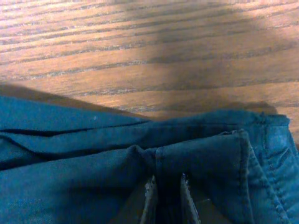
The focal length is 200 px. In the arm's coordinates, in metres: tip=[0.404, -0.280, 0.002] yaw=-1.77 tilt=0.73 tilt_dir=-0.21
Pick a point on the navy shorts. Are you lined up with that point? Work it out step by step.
Navy shorts: at (61, 155)
Where the gripper would land, going straight down: (166, 183)
Gap right in the picture ≈ -0.058 m
Gap up in the picture ≈ 0.013 m
Picture right, in the arm's axes = (cos(yaw), sin(yaw)) = (cos(-1.77), sin(-1.77)) = (-0.198, -0.980)
Picture up, in the arm's axes = (-sin(yaw), cos(yaw)) = (0.980, -0.198)
Move = gap right × picture right + gap up × picture up = -0.058 × (-0.198, -0.980) + 0.013 × (0.980, -0.198) = (0.024, 0.054) m
Target = tip + move = (0.404, -0.280) + (0.024, 0.054) = (0.428, -0.226) m
Length of the move = √(0.024² + 0.054²) = 0.059 m
Lined up (within 0.02 m)? 0.059 ≥ 0.02, so no
